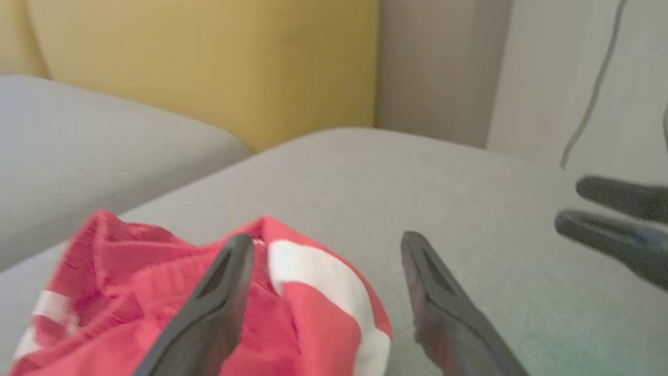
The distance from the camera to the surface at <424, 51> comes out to 78.9 cm.
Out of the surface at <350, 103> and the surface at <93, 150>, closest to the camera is the surface at <93, 150>.
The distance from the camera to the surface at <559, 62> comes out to 88.0 cm.
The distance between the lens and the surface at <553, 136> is 94.0 cm.
